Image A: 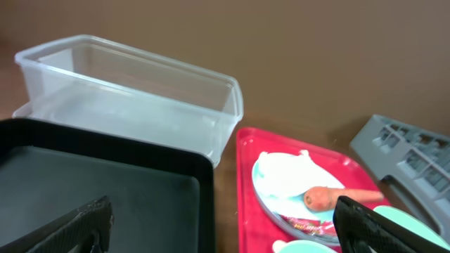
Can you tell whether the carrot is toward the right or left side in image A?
right
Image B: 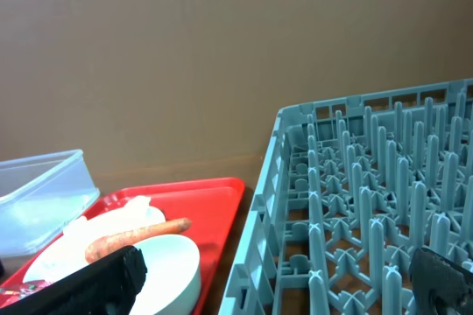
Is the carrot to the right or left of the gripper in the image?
left
